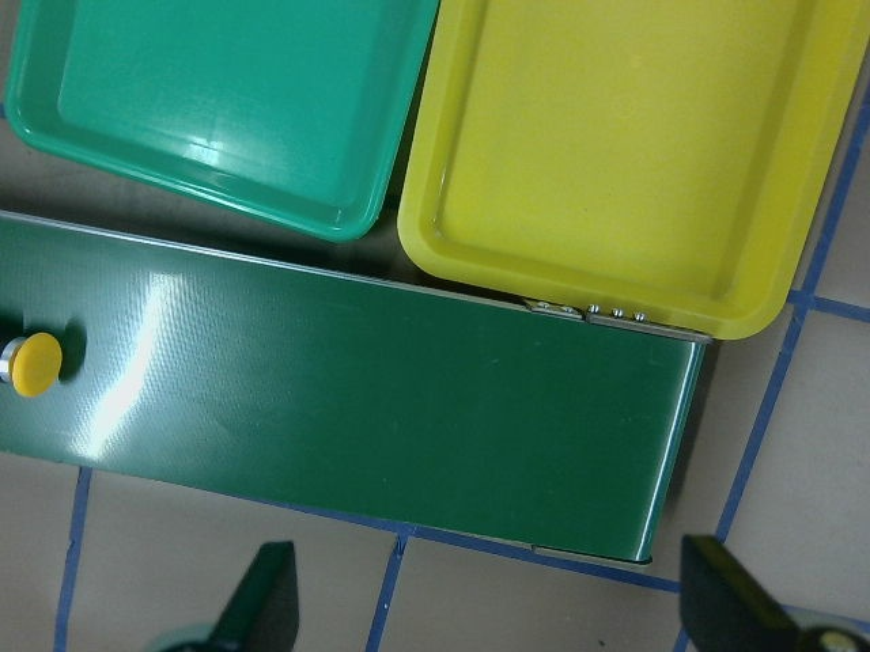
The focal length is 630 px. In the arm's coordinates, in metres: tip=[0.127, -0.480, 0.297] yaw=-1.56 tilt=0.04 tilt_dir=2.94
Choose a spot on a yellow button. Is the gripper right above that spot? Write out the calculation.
Yellow button: pixel (34, 366)
Going straight down, the gripper lands at: (461, 373)
Gap right in the image ≈ -0.251 m
Gap up in the image ≈ 0.012 m
Image right, in the arm's axes = (cos(yaw), sin(yaw)) = (cos(-1.56), sin(-1.56)) = (0.011, -1.000)
Image up, in the arm's axes = (-sin(yaw), cos(yaw)) = (1.000, 0.011)
Move = gap right × image right + gap up × image up = -0.251 × (0.011, -1.000) + 0.012 × (1.000, 0.011) = (0.009, 0.251) m
Target = tip + move = (0.127, -0.480) + (0.009, 0.251) = (0.136, -0.229) m
Length of the move = √(0.009² + 0.251²) = 0.251 m
Lined up (within 0.02 m)? 0.251 ≥ 0.02, so no
